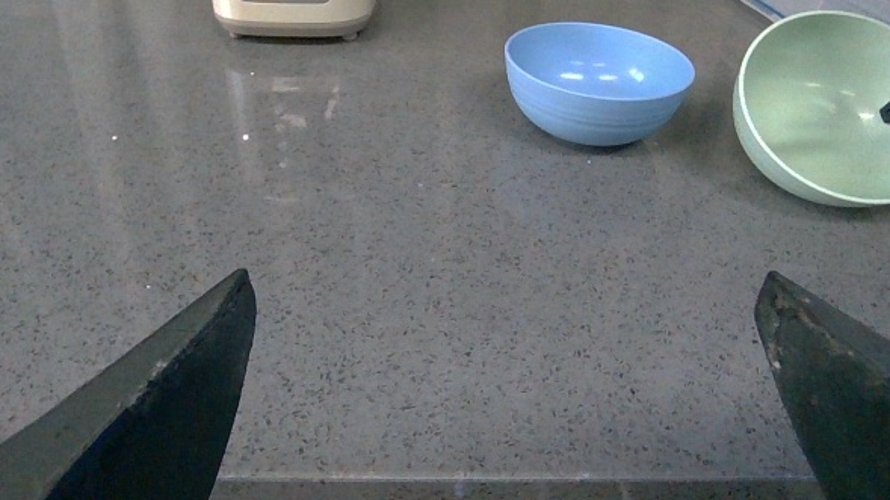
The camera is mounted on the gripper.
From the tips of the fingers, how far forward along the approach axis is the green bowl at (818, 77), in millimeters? Approx. 342 millimeters
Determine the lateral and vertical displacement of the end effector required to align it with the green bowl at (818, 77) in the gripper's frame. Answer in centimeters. Right 27.1 centimeters / down 9.7 centimeters
